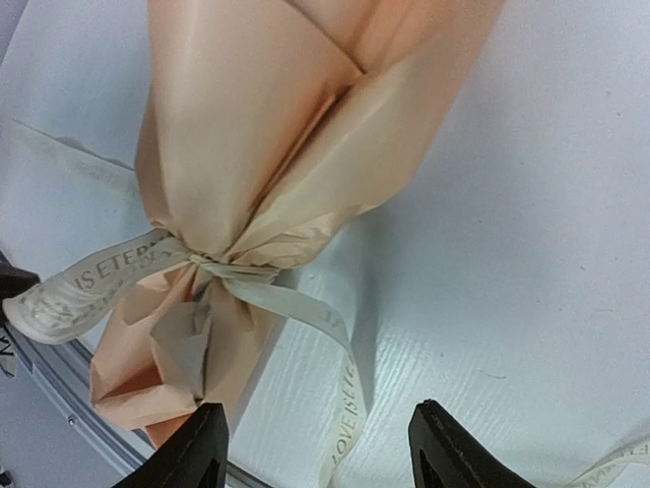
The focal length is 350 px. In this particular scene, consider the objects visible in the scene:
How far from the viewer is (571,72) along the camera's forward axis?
0.469 ft

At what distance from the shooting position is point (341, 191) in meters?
0.141

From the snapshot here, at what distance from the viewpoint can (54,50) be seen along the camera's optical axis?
28.6cm

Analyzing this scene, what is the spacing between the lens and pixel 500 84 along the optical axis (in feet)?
0.517

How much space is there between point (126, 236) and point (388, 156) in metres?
0.206

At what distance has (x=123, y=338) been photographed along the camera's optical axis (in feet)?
0.526

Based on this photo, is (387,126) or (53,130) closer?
(387,126)

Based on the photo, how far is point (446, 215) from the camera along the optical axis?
0.171 meters

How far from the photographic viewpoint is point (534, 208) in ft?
0.511

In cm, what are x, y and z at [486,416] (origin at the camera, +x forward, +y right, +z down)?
(16.5, 9.5, 9.6)

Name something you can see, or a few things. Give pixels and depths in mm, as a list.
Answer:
- cream ribbon (238,277): 150 mm

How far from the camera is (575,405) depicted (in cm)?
14.8

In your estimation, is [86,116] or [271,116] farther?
[86,116]

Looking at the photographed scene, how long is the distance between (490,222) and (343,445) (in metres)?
0.156

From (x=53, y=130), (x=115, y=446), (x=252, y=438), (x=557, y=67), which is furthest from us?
(x=53, y=130)

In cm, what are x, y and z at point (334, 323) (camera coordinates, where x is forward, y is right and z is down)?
(16.8, 0.8, 3.9)

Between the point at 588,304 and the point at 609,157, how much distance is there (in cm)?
8.1

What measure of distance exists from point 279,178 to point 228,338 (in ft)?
0.237
